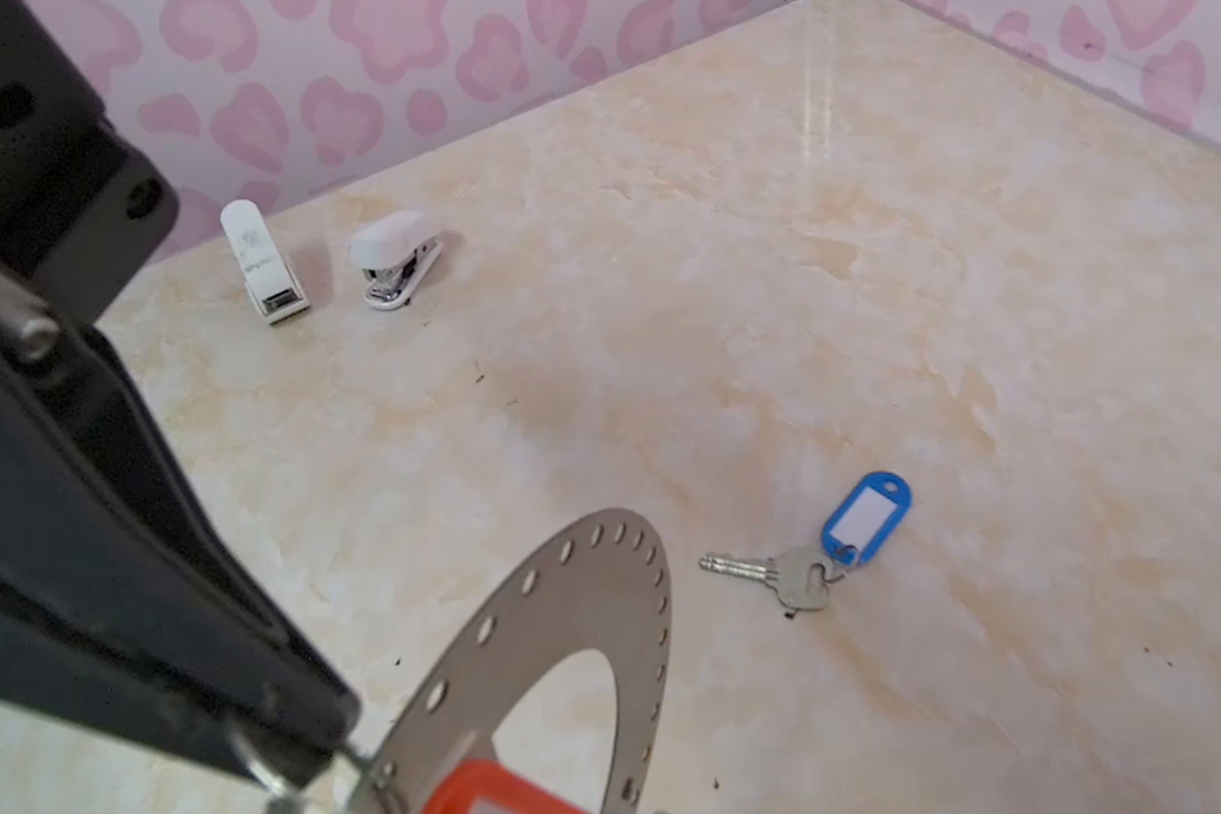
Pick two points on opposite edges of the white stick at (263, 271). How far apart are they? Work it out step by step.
Real size: about 7.3 cm
Opposite edges: (228, 205), (288, 316)
Apparent size = sqrt((288 - 228)^2 + (316 - 205)^2) = 126 px
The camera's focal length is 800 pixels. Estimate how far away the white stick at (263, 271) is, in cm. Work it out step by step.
Depth = focal length * real size / apparent size = 800 * 7.3 / 126 = 46.3 cm
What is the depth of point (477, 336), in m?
0.438
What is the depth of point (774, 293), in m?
0.426
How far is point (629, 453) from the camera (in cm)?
37.1
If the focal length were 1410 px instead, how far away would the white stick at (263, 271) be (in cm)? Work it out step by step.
Depth = focal length * real size / apparent size = 1410 * 7.3 / 126 = 81.7 cm
